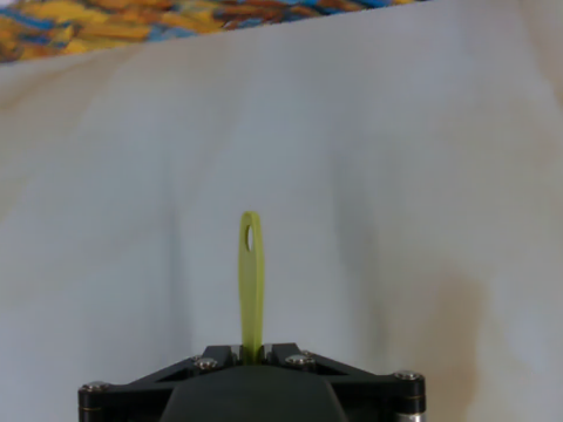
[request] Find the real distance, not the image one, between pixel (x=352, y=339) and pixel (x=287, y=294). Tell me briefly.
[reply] About 4.9 cm.
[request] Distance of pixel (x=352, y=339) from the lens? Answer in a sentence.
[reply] Pixel (x=352, y=339) sits about 33.3 cm away.
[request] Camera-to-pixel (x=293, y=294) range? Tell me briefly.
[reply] Maybe 33.4 cm.
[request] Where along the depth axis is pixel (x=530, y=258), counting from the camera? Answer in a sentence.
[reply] It's about 33.9 cm away.
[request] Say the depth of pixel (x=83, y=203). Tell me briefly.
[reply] About 33.4 cm from the camera.
